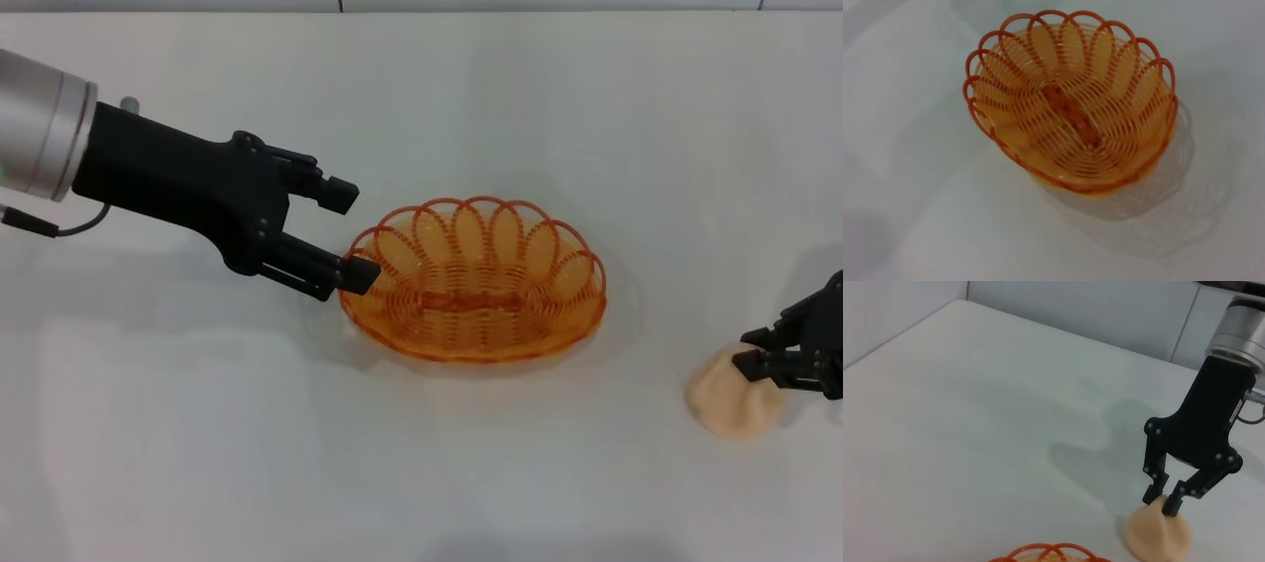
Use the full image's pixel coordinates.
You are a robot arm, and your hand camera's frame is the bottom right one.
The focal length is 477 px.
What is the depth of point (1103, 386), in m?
0.712
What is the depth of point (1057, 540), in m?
0.437
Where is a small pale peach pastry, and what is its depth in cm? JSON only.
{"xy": [1159, 535], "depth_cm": 43.8}
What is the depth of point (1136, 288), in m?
0.809
